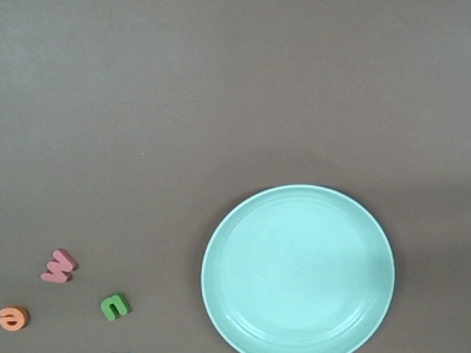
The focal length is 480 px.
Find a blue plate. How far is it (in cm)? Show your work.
Pixel: (297, 267)
Edges: (202, 277), (393, 277)
Size in pixels = 393 − 202 = 191 px
Physical size ≈ 19.7 cm
Depth = focal length × physical size / size in pixels = 480 × 19.7 / 191 = 49.5 cm
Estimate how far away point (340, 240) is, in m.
0.504
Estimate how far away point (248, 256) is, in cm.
50.0
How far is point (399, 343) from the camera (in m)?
0.534
